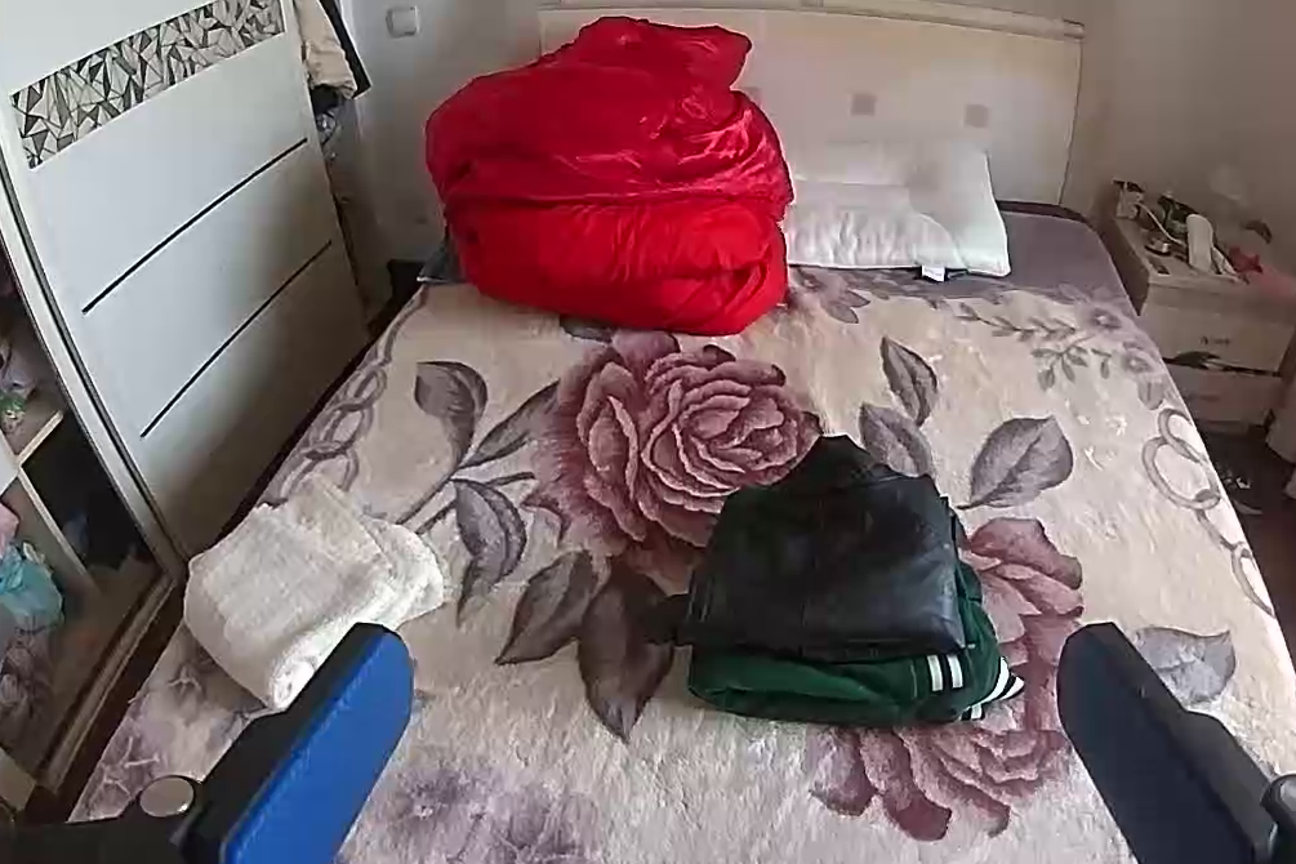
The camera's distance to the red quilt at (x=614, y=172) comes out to 4.0 feet.
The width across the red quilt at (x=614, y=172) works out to 2.1 feet.
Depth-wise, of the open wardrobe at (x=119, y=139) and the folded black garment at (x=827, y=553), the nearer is the folded black garment.
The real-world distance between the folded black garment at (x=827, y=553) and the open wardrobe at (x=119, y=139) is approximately 5.1 feet.
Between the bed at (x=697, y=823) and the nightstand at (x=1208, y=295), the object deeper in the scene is the nightstand.
